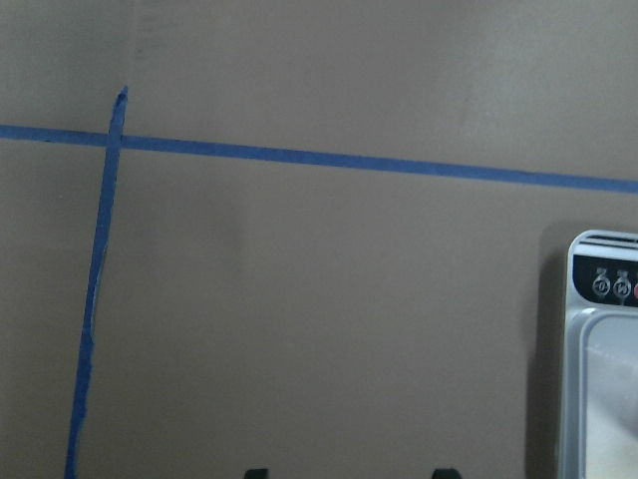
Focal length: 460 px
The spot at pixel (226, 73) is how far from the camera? 13.7 in.
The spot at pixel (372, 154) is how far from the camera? 13.5 in.
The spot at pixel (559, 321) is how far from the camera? 12.7 in.
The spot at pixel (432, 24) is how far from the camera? 14.0 in.
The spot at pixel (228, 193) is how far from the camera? 13.3 in.
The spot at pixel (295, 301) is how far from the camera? 13.0 in.
